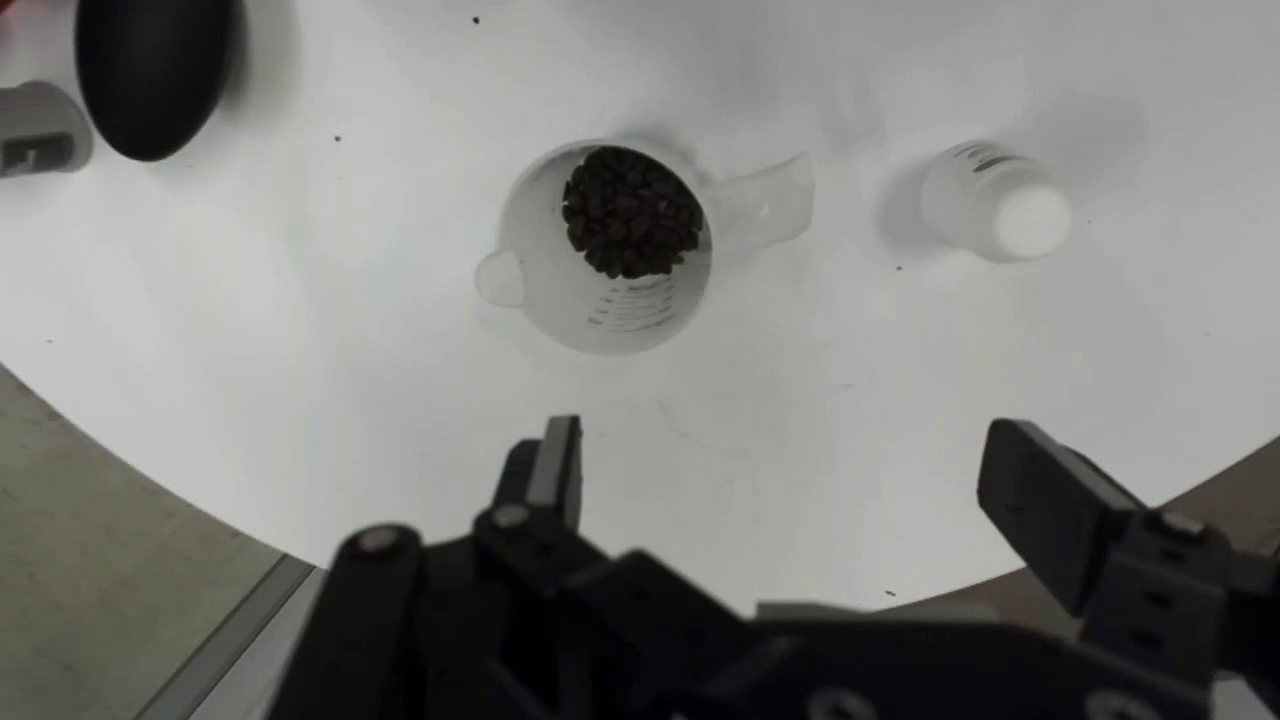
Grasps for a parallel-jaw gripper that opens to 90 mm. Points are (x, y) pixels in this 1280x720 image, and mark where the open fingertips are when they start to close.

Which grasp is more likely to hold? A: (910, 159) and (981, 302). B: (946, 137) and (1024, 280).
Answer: B

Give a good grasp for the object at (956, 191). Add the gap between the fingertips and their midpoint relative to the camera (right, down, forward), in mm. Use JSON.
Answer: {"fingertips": [[941, 265], [1041, 129]], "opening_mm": 60, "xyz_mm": [135, -63, 284]}

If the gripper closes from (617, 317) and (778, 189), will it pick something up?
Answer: No

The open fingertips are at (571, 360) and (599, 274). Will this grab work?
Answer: Yes

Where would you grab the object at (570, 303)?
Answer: [[673, 351], [717, 150]]

